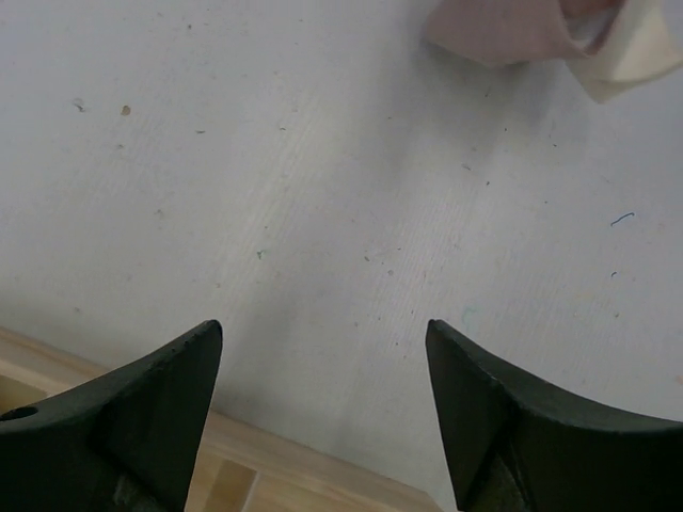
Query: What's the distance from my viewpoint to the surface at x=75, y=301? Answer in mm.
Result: 245 millimeters
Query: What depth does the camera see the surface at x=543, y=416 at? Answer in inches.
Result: 2.7 inches
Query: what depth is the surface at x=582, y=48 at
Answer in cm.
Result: 22.4 centimeters
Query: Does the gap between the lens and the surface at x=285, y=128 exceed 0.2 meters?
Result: yes
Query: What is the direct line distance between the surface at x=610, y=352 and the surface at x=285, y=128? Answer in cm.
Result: 28.7 centimeters
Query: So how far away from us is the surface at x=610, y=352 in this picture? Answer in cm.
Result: 30.8 centimeters
